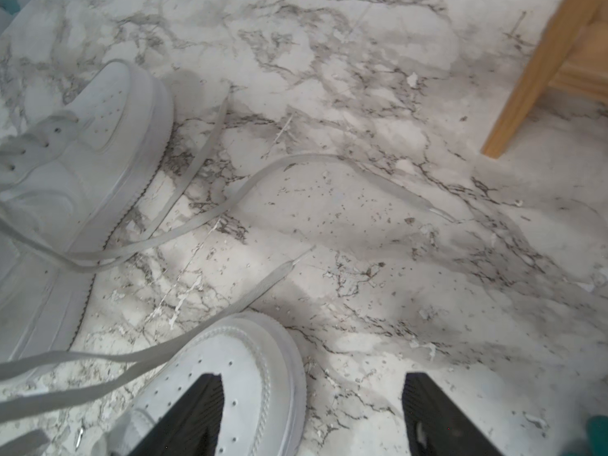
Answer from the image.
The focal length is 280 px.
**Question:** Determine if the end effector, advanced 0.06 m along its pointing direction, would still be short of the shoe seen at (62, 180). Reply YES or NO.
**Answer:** YES

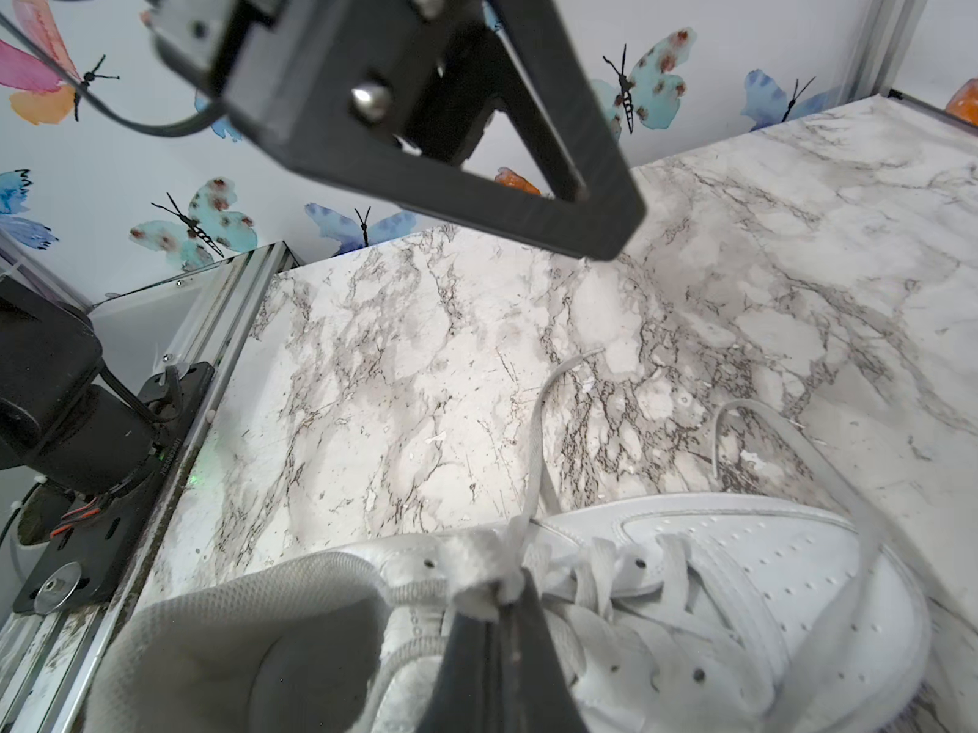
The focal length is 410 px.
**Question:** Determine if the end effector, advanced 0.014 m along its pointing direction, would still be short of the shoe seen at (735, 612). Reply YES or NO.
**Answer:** YES

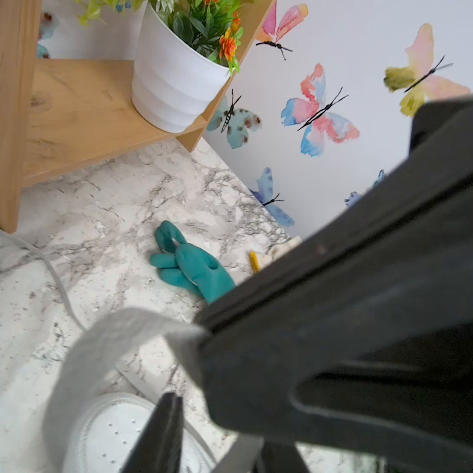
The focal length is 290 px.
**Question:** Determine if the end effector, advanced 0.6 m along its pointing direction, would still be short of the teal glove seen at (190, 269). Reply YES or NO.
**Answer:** NO

